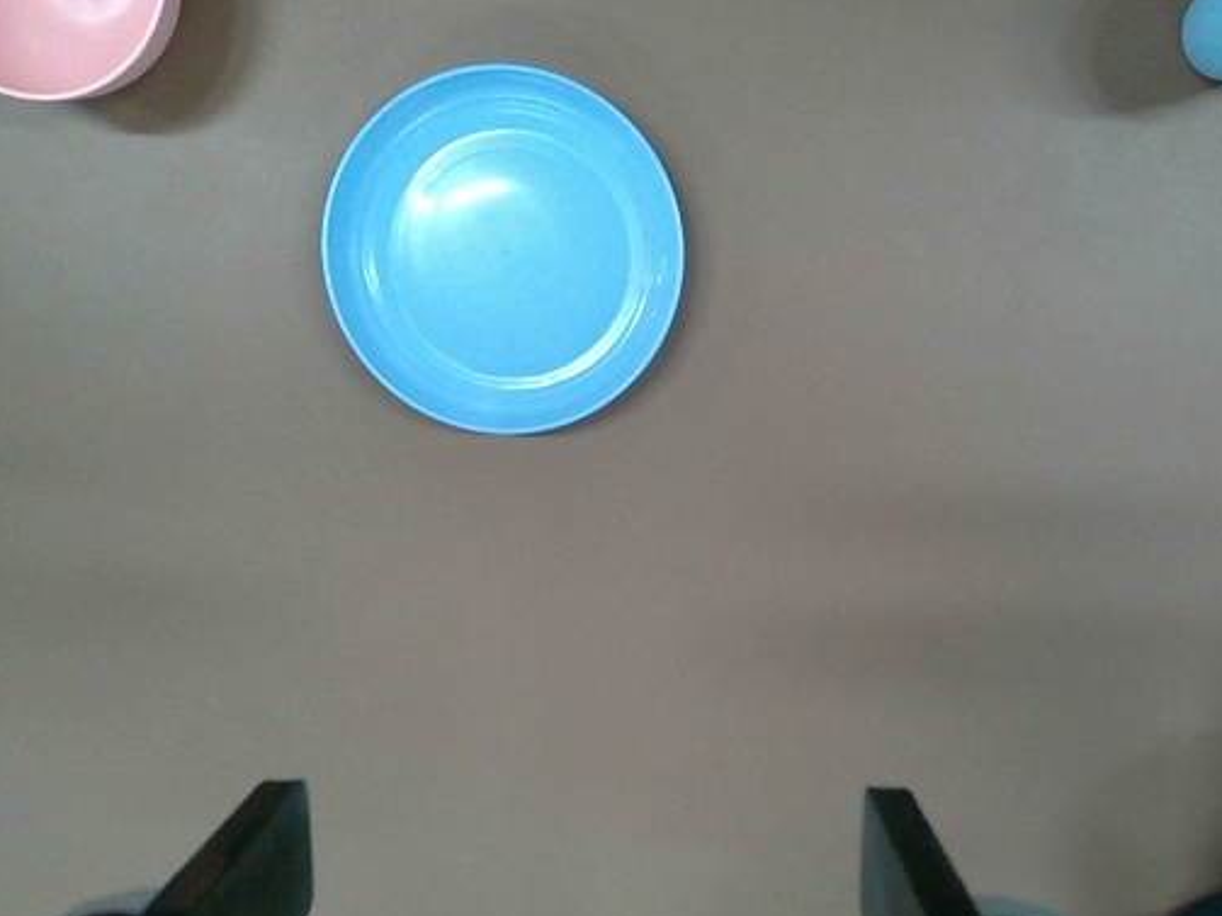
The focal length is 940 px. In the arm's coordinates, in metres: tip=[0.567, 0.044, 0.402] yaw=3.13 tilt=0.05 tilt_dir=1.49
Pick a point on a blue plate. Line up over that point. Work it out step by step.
Blue plate: pixel (504, 246)
Where the gripper would land: (634, 455)
Offset right in the image ≈ -0.071 m
Offset up in the image ≈ 0.122 m
Image right, in the arm's axes = (cos(yaw), sin(yaw)) = (cos(3.13), sin(3.13)) = (-1.000, 0.012)
Image up, in the arm's axes = (-sin(yaw), cos(yaw)) = (-0.012, -1.000)
Move = offset right * image right + offset up * image up = -0.071 * (-1.000, 0.012) + 0.122 * (-0.012, -1.000) = (0.070, -0.123) m
Goal = tip + move = (0.567, 0.044) + (0.070, -0.123) = (0.637, -0.079) m
Length of the move = sqrt(0.070^2 + (-0.123)^2) = 0.142 m
Lined up before moving (within 0.02 m)? 0.142 >= 0.02, so no
